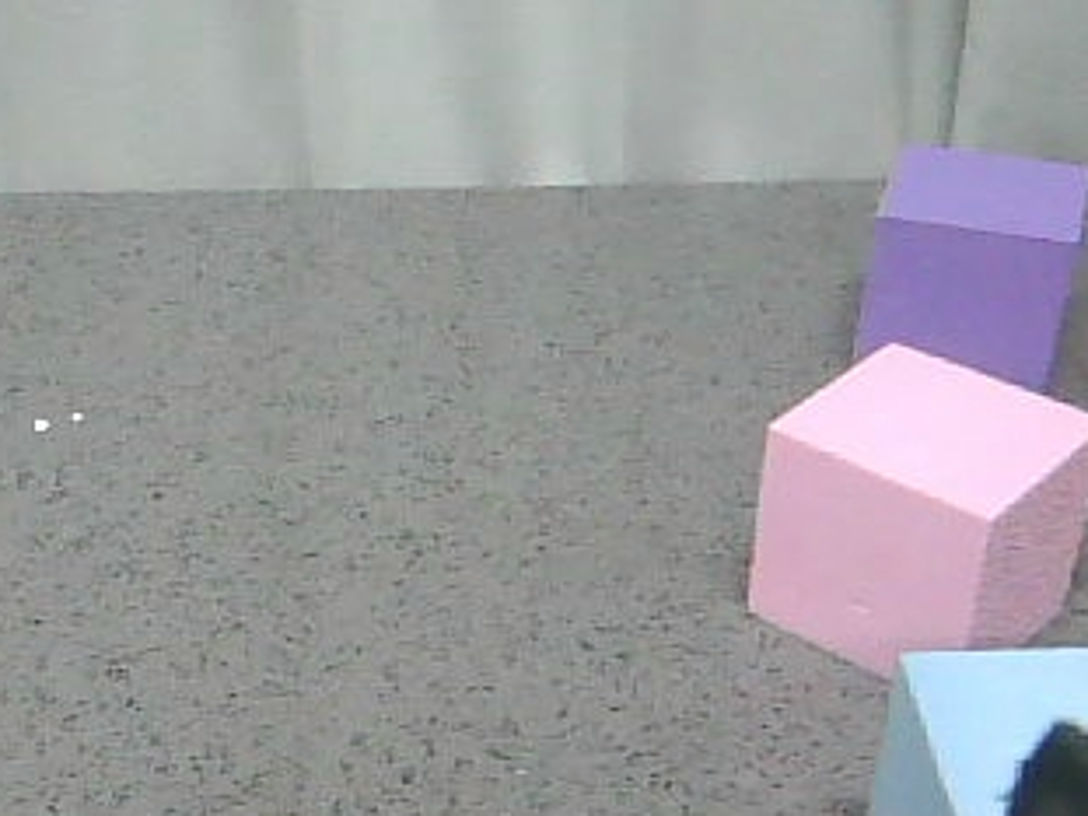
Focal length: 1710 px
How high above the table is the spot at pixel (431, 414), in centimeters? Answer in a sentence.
It's 0.0 centimeters up.
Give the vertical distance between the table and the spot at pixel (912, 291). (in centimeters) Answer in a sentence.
Its height is 3.7 centimeters.
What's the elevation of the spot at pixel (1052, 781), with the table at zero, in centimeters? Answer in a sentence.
Its height is 22.0 centimeters.
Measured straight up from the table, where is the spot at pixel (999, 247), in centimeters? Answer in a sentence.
It's 5.7 centimeters up.
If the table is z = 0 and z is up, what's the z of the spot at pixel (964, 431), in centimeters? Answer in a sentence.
Its height is 6.0 centimeters.
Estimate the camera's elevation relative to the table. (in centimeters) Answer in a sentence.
The camera is at 28.8 centimeters.
